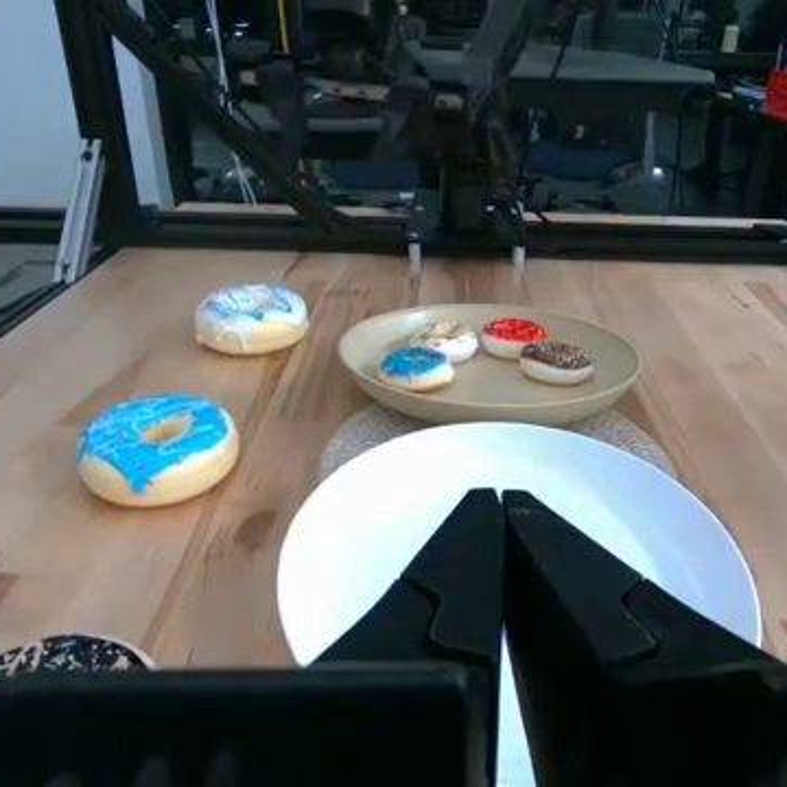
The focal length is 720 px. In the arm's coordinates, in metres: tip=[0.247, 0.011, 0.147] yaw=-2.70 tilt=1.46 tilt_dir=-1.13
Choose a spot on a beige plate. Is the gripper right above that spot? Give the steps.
Beige plate: at (486, 381)
Spot straight below the gripper: below the image
Offset right in the image: about 0.021 m
Offset up in the image: about 0.343 m
Image right, in the arm's axes = (cos(yaw), sin(yaw)) = (cos(-2.70), sin(-2.70)) = (-0.904, -0.427)
Image up, in the arm's axes = (-sin(yaw), cos(yaw)) = (0.427, -0.904)
Move = offset right * image right + offset up * image up = 0.021 * (-0.904, -0.427) + 0.343 * (0.427, -0.904) = (0.127, -0.319) m
Goal = tip + move = (0.247, 0.011) + (0.127, -0.319) = (0.374, -0.308) m
Distance to move = sqrt(0.127^2 + (-0.319)^2) = 0.343 m
Lined up (within 0.02 m)? 0.343 >= 0.02, so no
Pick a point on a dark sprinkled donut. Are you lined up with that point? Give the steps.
Dark sprinkled donut: at (68, 652)
Spot straight below the gripper: below the image
Offset right in the image: about -0.140 m
Offset up in the image: about 0.092 m
Image right, in the arm's axes = (cos(yaw), sin(yaw)) = (cos(-2.70), sin(-2.70)) = (-0.904, -0.427)
Image up, in the arm's axes = (-sin(yaw), cos(yaw)) = (0.427, -0.904)
Move = offset right * image right + offset up * image up = -0.140 * (-0.904, -0.427) + 0.092 * (0.427, -0.904) = (0.166, -0.023) m
Goal = tip + move = (0.247, 0.011) + (0.166, -0.023) = (0.413, -0.012) m
Distance to move = sqrt(0.166^2 + (-0.023)^2) = 0.168 m
Lined up (within 0.02 m)? 0.168 >= 0.02, so no
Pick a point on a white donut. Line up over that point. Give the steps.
White donut: at (156, 455)
Spot straight below the gripper: below the image
Offset right in the image: about -0.152 m
Offset up in the image: about 0.218 m
Image right, in the arm's axes = (cos(yaw), sin(yaw)) = (cos(-2.70), sin(-2.70)) = (-0.904, -0.427)
Image up, in the arm's axes = (-sin(yaw), cos(yaw)) = (0.427, -0.904)
Move = offset right * image right + offset up * image up = -0.152 * (-0.904, -0.427) + 0.218 * (0.427, -0.904) = (0.230, -0.132) m
Goal = tip + move = (0.247, 0.011) + (0.230, -0.132) = (0.477, -0.121) m
Distance to move = sqrt(0.230^2 + (-0.132)^2) = 0.265 m
Lined up to begin with (within 0.02 m)? 0.265 >= 0.02, so no
